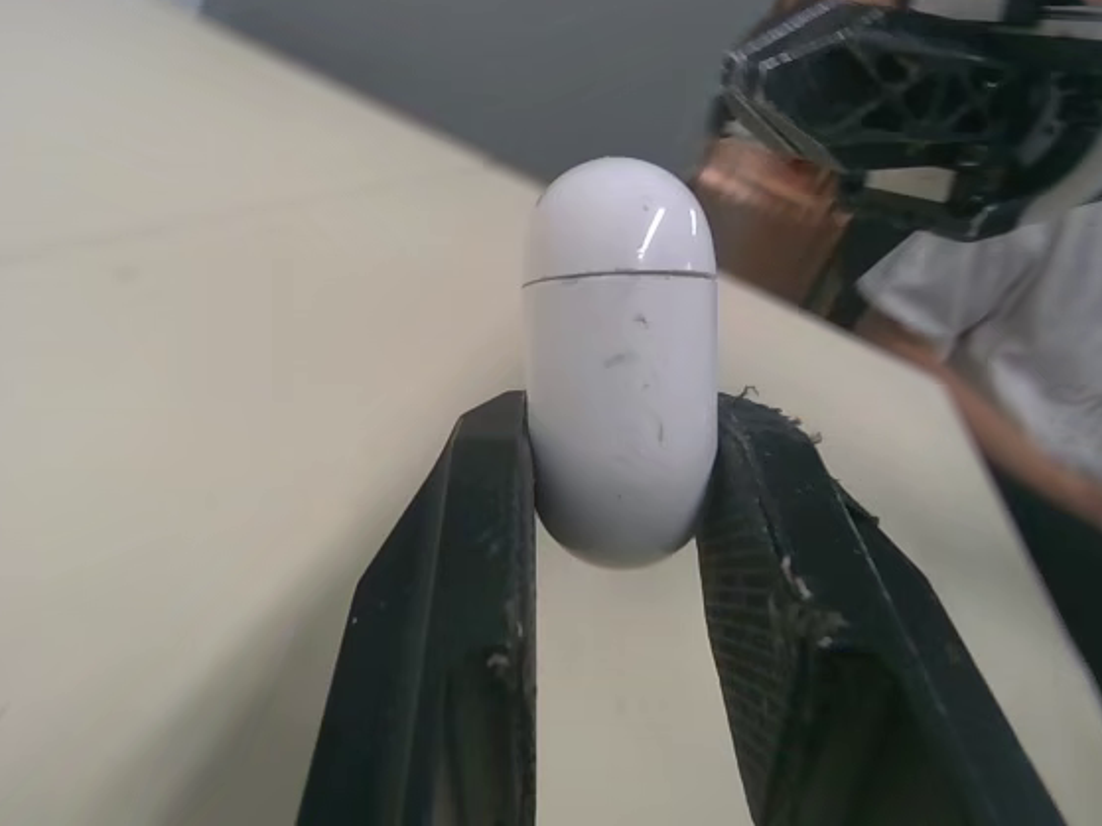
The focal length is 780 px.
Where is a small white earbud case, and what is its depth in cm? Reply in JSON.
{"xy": [621, 353], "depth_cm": 7.6}
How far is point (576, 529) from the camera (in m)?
0.078
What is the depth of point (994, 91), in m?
0.157
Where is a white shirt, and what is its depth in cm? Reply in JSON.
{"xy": [1081, 324], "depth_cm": 93.3}
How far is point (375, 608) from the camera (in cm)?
6.3
